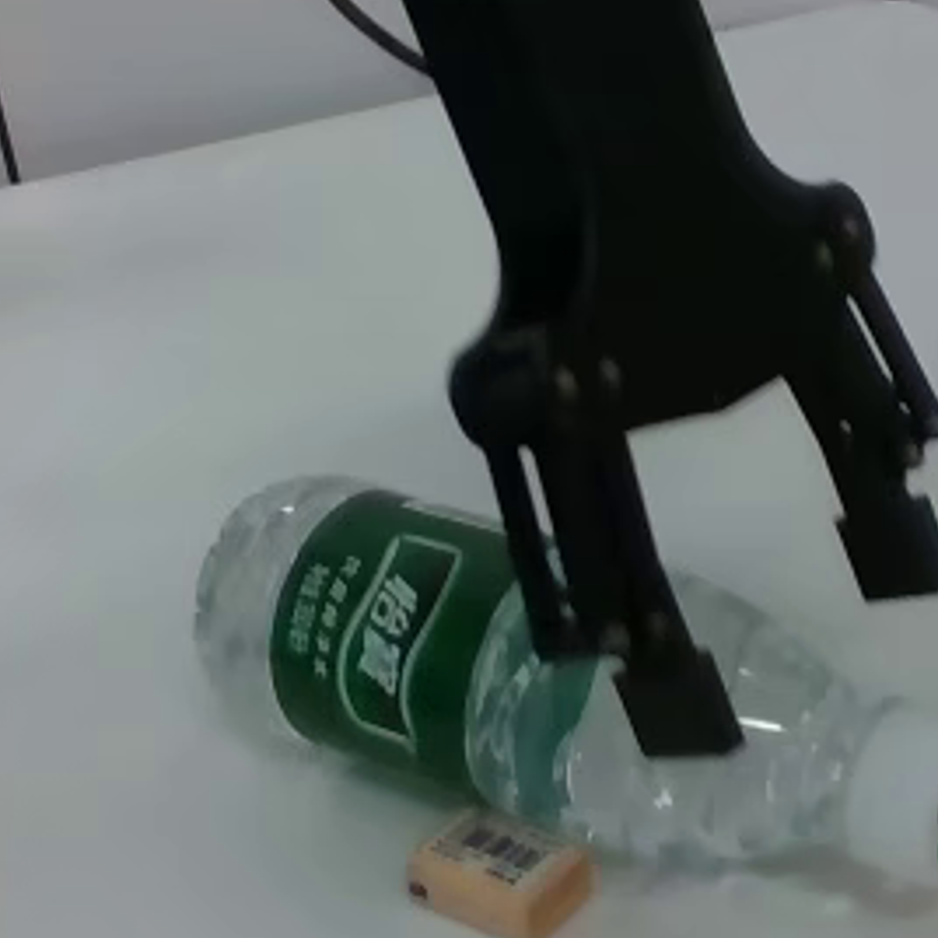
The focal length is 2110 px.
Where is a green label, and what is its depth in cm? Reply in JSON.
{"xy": [383, 635], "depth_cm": 43.8}
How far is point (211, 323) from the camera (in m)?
0.725
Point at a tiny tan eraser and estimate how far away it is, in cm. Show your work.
Location: (502, 876)
Edge pixels: (421, 843), (575, 909)
Size in pixels = sqrt((575 - 421)**2 + (909 - 843)**2) = 168 px
Actual size ~ 3.4 cm
Depth = focal length * actual size / size in pixels = 2110 * 3.4 / 168 = 42.7 cm
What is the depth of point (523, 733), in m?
0.421
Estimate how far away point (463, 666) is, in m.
0.427
